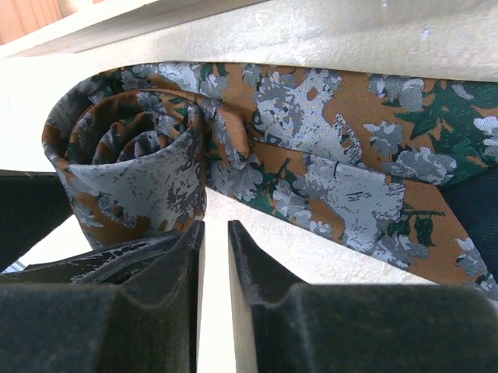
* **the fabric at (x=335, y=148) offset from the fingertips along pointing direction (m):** 0.020
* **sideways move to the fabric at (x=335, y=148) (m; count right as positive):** 0.050
